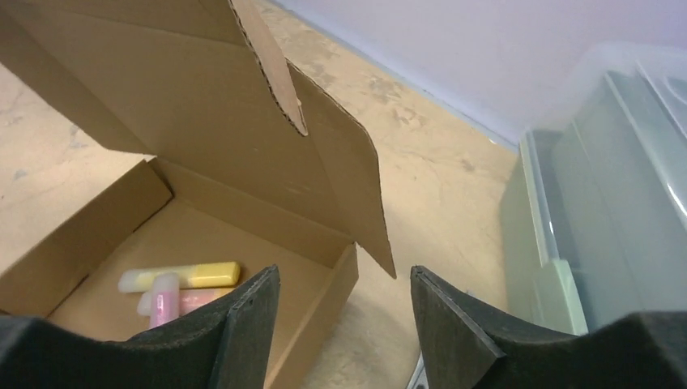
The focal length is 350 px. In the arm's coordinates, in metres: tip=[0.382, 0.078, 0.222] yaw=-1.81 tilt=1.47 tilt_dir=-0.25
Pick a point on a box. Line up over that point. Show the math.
Box: at (168, 76)
Spot straight below the gripper: (338, 372)
Gap right in the picture ~ -0.104 m
Gap up in the picture ~ 0.111 m
Picture right, in the arm's axes = (cos(yaw), sin(yaw)) = (cos(-1.81), sin(-1.81)) = (-0.237, -0.972)
Picture up, in the arm's axes = (-sin(yaw), cos(yaw)) = (0.972, -0.237)
Move = gap right * picture right + gap up * picture up = -0.104 * (-0.237, -0.972) + 0.111 * (0.972, -0.237) = (0.133, 0.075) m
Target = tip + move = (0.382, 0.078) + (0.133, 0.075) = (0.515, 0.153) m
Distance to move = sqrt(0.133**2 + 0.075**2) = 0.153 m
Lined up before moving (within 0.02 m)? 0.153 >= 0.02, so no
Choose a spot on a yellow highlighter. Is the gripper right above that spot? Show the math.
Yellow highlighter: at (218, 275)
Spot straight below the gripper: (338, 372)
Gap right in the picture ~ -0.117 m
Gap up in the picture ~ 0.080 m
Picture right, in the arm's axes = (cos(yaw), sin(yaw)) = (cos(-1.81), sin(-1.81)) = (-0.237, -0.972)
Picture up, in the arm's axes = (-sin(yaw), cos(yaw)) = (0.972, -0.237)
Move = gap right * picture right + gap up * picture up = -0.117 * (-0.237, -0.972) + 0.080 * (0.972, -0.237) = (0.105, 0.095) m
Target = tip + move = (0.382, 0.078) + (0.105, 0.095) = (0.487, 0.173) m
Distance to move = sqrt(0.105**2 + 0.095**2) = 0.142 m
Lined up (within 0.02 m)? 0.142 >= 0.02, so no
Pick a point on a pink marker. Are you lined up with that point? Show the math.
Pink marker: at (165, 283)
Spot straight below the gripper: (338, 372)
Gap right in the picture ~ -0.162 m
Gap up in the picture ~ 0.068 m
Picture right, in the arm's axes = (cos(yaw), sin(yaw)) = (cos(-1.81), sin(-1.81)) = (-0.237, -0.972)
Picture up, in the arm's axes = (-sin(yaw), cos(yaw)) = (0.972, -0.237)
Move = gap right * picture right + gap up * picture up = -0.162 * (-0.237, -0.972) + 0.068 * (0.972, -0.237) = (0.104, 0.141) m
Target = tip + move = (0.382, 0.078) + (0.104, 0.141) = (0.486, 0.219) m
Distance to move = sqrt(0.104**2 + 0.141**2) = 0.175 m
Lined up (within 0.02 m)? 0.175 >= 0.02, so no
